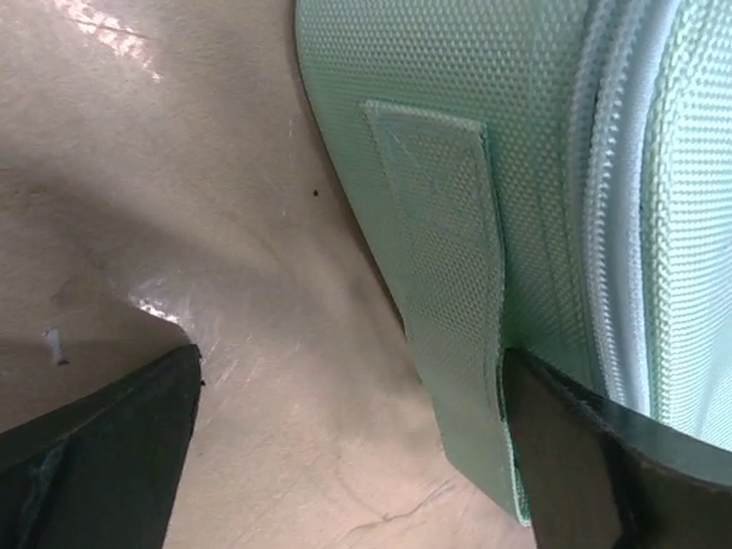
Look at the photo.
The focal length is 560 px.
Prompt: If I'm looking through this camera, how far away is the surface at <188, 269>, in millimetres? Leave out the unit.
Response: 142

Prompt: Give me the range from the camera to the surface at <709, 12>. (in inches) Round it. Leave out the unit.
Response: 3

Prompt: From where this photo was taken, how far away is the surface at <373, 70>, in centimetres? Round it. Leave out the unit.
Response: 12

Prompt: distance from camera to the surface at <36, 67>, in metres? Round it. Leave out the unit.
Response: 0.11

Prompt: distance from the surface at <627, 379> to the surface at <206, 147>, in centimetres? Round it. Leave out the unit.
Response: 11

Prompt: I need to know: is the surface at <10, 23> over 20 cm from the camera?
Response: No

